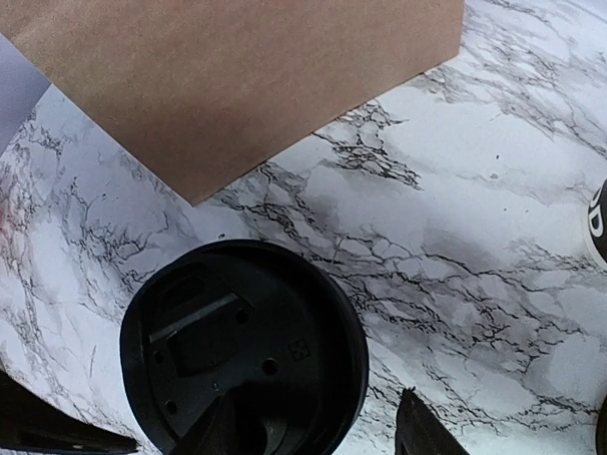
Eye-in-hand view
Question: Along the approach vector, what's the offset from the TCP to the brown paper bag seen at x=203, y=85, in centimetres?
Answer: To be level with the brown paper bag seen at x=203, y=85, the gripper must still advance 14.1 cm.

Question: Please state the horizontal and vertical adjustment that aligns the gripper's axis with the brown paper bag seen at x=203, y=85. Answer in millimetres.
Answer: The in-plane displacement from the gripper axis to the brown paper bag seen at x=203, y=85 amounts to 64 mm left and 88 mm up.

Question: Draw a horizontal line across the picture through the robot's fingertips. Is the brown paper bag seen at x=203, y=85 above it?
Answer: Yes.

